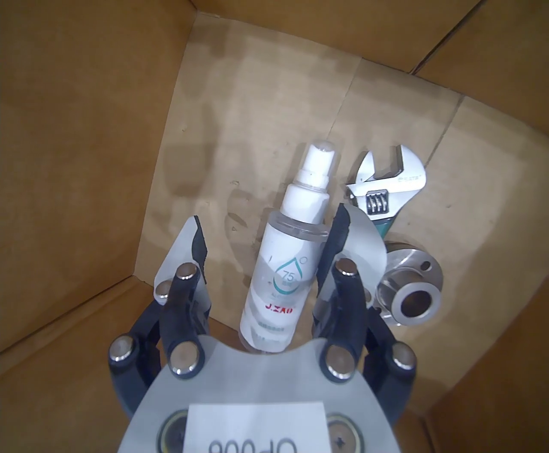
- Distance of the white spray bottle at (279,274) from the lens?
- Approximately 117 millimetres
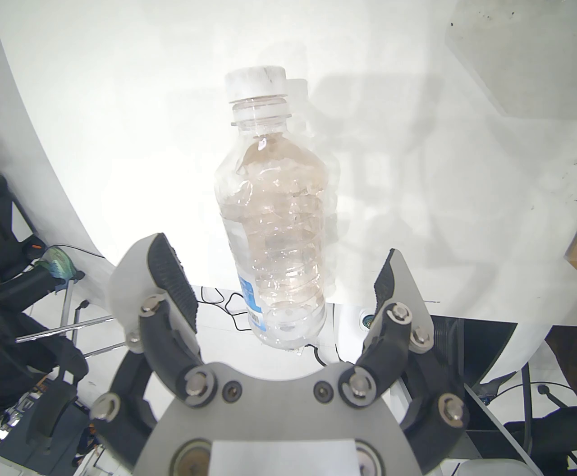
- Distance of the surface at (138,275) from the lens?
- Approximately 91 millimetres
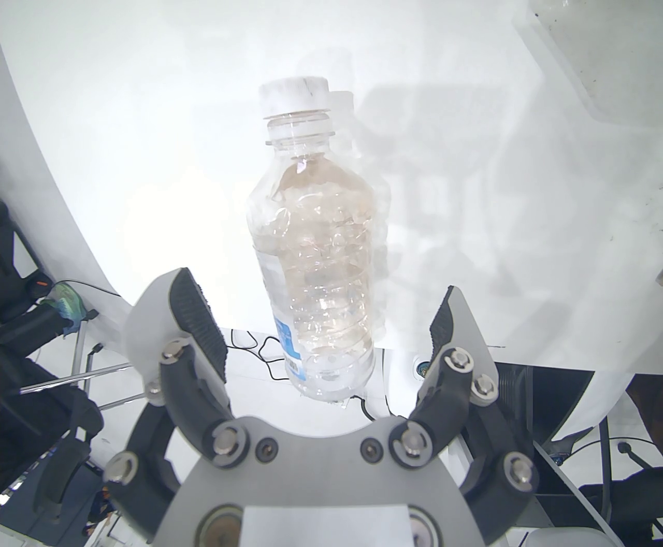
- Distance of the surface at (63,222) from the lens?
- Approximately 1125 millimetres
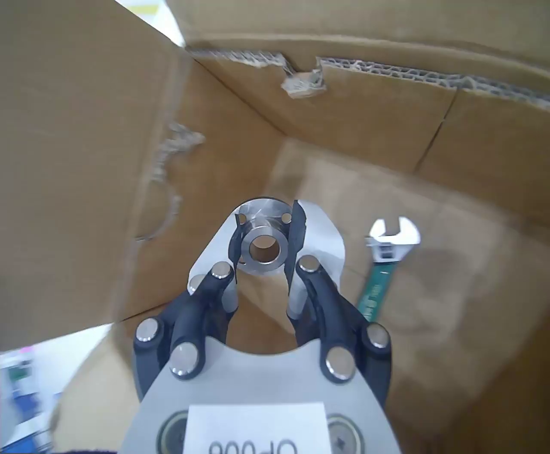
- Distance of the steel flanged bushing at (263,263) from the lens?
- Approximately 126 millimetres
